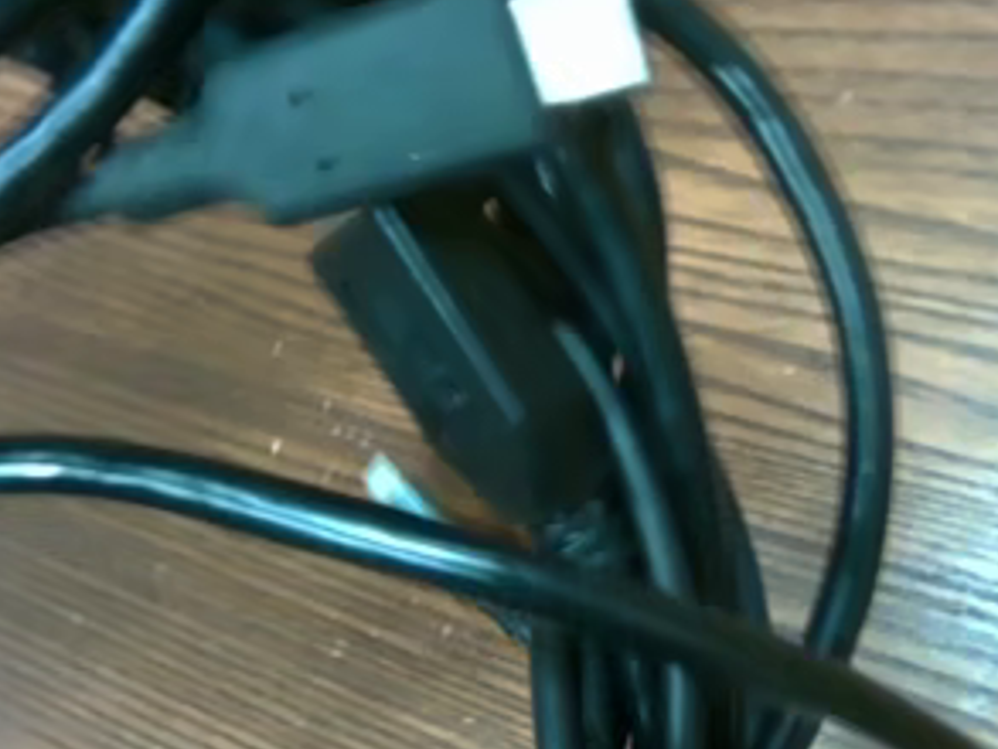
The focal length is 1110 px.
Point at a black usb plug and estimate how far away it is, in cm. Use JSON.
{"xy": [393, 100], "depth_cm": 8.5}
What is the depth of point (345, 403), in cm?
23.8
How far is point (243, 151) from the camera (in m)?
0.086
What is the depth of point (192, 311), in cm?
25.8
